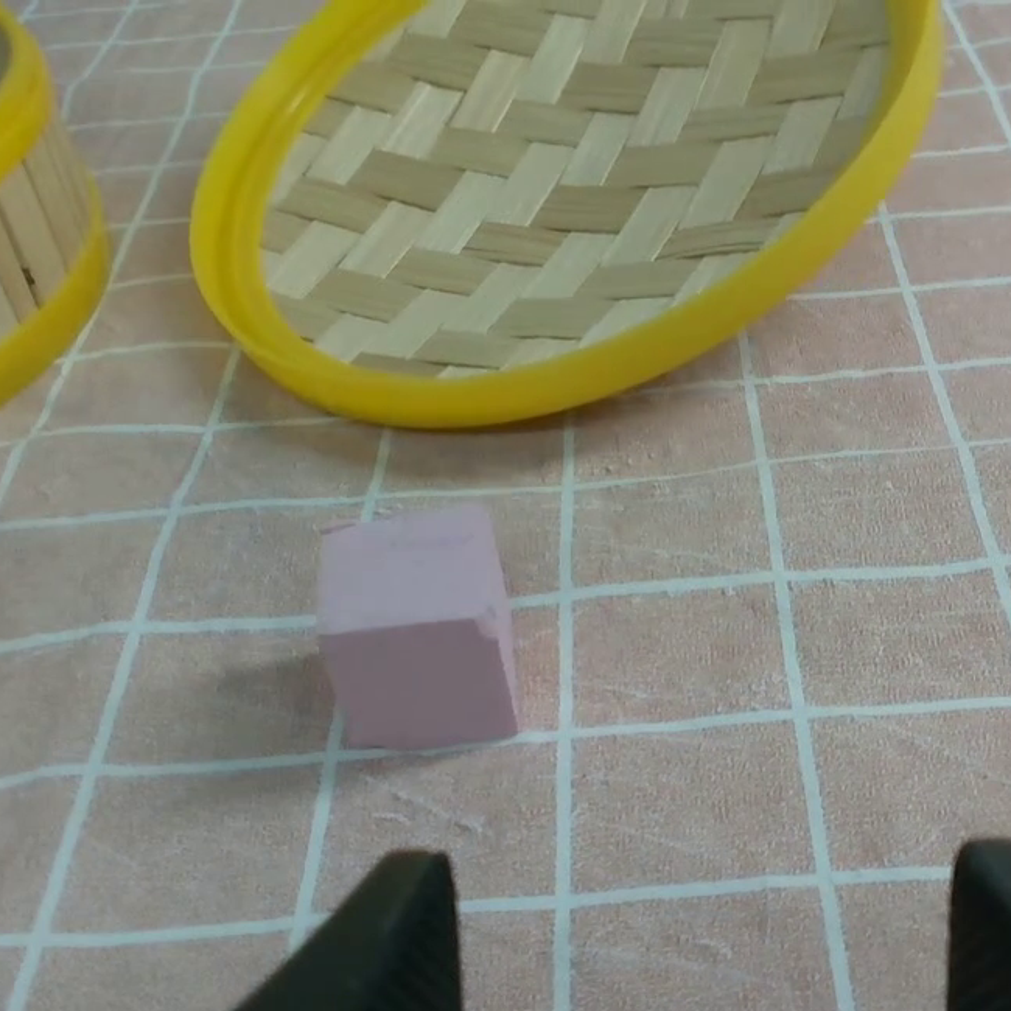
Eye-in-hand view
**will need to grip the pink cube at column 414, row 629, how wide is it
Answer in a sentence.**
The physical width of the pink cube at column 414, row 629 comes out to 3.7cm.

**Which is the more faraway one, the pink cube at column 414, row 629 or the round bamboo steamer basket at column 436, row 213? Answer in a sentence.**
Between the pink cube at column 414, row 629 and the round bamboo steamer basket at column 436, row 213, the object deeper in the scene is the round bamboo steamer basket.

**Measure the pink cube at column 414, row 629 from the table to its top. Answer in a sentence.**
As it sits, the pink cube at column 414, row 629 is 3.4cm tall.

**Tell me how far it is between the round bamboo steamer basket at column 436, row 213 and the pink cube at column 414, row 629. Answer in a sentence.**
The segment joining the round bamboo steamer basket at column 436, row 213 and the pink cube at column 414, row 629 has a length of 20.2cm.

